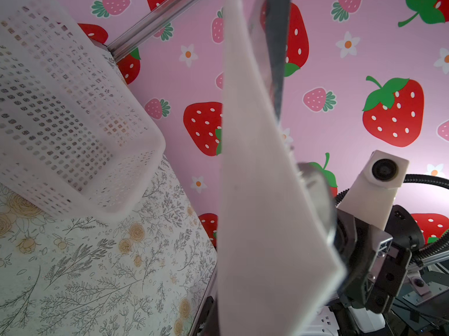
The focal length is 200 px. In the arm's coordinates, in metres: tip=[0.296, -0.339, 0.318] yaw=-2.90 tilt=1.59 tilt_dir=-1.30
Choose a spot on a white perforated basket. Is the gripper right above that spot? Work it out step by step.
White perforated basket: pixel (70, 141)
Spot straight below the gripper: left of the image
Gap right in the image ≈ -0.146 m, after correcting for the viewing angle (in raw pixels, the point is right of the landing spot)
Gap up in the image ≈ 0.293 m
Image right, in the arm's axes = (cos(yaw), sin(yaw)) = (cos(-2.90), sin(-2.90)) = (-0.971, -0.239)
Image up, in the arm's axes = (-sin(yaw), cos(yaw)) = (0.239, -0.971)
Move = gap right × image right + gap up × image up = -0.146 × (-0.971, -0.239) + 0.293 × (0.239, -0.971) = (0.212, -0.250) m
Target = tip + move = (0.296, -0.339) + (0.212, -0.250) = (0.508, -0.589) m
Distance to move = √(0.212² + (-0.250)²) = 0.328 m
Lined up (within 0.02 m)? 0.328 ≥ 0.02, so no
